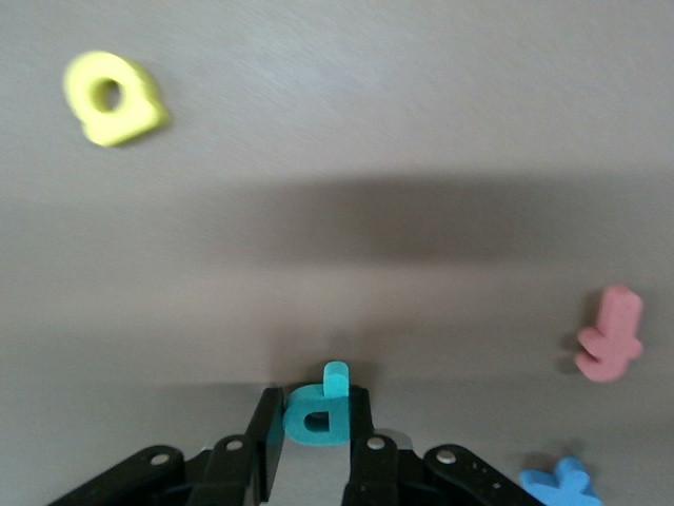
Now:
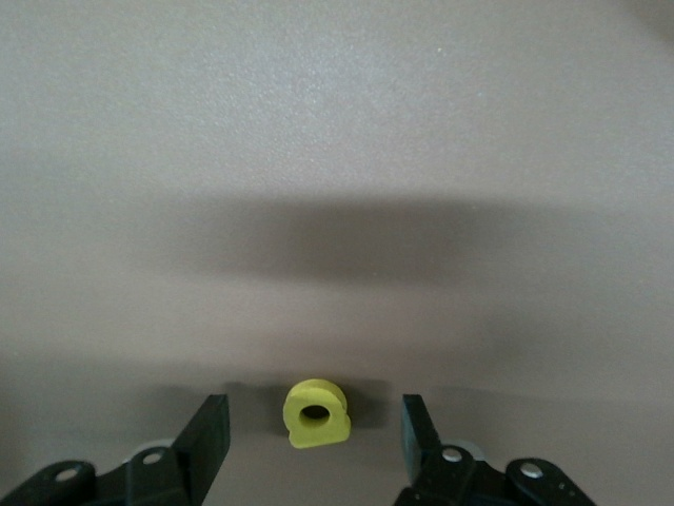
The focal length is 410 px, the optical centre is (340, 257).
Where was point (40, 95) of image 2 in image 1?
out of view
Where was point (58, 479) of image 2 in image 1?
on the gripper
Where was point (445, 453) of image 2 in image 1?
on the gripper
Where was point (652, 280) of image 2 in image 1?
out of view
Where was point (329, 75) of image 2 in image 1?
out of view
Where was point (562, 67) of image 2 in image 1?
out of view
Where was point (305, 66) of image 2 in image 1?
out of view
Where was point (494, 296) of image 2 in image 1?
out of view
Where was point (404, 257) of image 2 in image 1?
out of view
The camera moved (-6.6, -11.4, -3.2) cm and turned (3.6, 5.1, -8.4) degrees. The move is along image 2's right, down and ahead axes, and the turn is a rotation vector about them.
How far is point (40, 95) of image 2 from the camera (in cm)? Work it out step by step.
In image 1: out of view, so can't triangulate
Depth by eye ≈ 13.8 cm
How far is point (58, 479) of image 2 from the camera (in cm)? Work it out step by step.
In image 1: it moves with the camera, so can't triangulate
Depth by eye ≈ 9.9 cm
